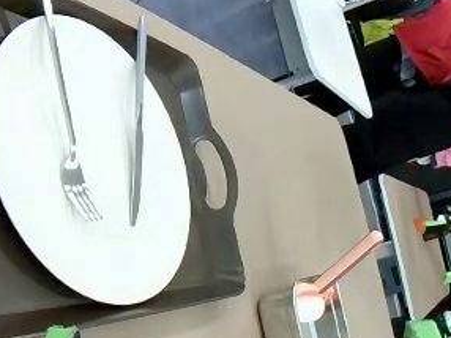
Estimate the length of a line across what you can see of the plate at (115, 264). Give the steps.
Actual span ≈ 25.1 cm
Edge pixels: (29, 19), (142, 301)
Span in pixels = sqrt((142 - 29)^2 + (301 - 19)^2) = 304 px
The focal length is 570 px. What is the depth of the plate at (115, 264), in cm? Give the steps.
Depth = focal length * actual span / span in pixels = 570 * 25.1 / 304 = 47.1 cm
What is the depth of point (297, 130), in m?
1.028
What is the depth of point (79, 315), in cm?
42.2
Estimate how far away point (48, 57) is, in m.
0.458
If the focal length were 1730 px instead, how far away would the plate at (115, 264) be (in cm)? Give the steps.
Depth = focal length * actual span / span in pixels = 1730 * 25.1 / 304 = 142.8 cm
